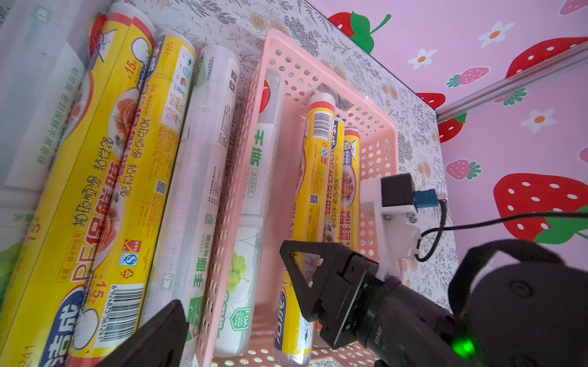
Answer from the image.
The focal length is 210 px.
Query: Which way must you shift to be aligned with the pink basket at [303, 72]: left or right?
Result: right
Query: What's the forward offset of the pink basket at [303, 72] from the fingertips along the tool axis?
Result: The pink basket at [303, 72] is 9.7 inches ahead.
